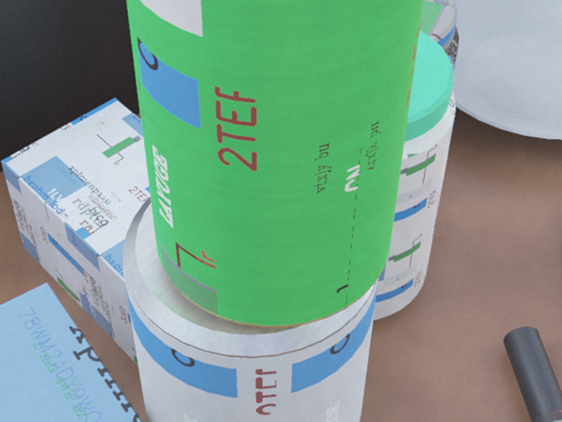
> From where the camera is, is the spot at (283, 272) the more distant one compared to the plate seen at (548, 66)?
No
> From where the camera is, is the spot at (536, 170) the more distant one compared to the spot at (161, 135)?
Yes
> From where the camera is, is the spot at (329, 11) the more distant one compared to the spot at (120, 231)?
No
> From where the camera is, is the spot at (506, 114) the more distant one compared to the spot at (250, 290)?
Yes
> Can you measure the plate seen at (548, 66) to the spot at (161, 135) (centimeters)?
~49.4 cm
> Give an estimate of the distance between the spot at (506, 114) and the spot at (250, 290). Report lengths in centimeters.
~42.5 cm
